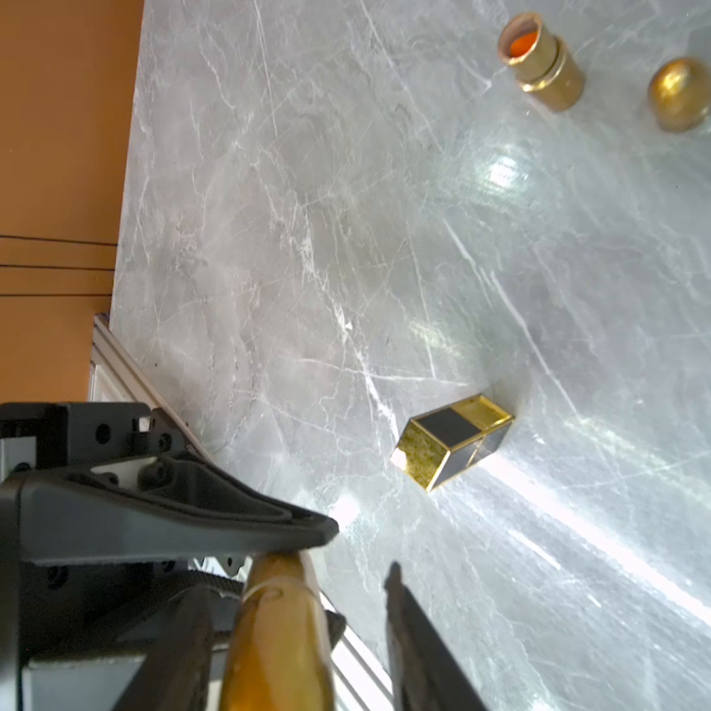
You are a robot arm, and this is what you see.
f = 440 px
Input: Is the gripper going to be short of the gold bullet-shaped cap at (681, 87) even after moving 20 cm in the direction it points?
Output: no
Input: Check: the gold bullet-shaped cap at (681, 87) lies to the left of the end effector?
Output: no
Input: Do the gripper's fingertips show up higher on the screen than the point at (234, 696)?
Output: yes
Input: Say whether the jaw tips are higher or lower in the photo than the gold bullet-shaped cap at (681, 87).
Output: lower
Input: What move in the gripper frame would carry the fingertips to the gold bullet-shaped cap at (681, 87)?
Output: 13.1 cm to the right, then 9.8 cm up, then 11.4 cm forward
